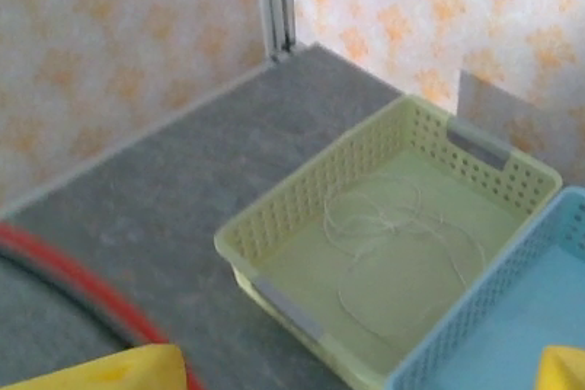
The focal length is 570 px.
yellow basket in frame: Yes
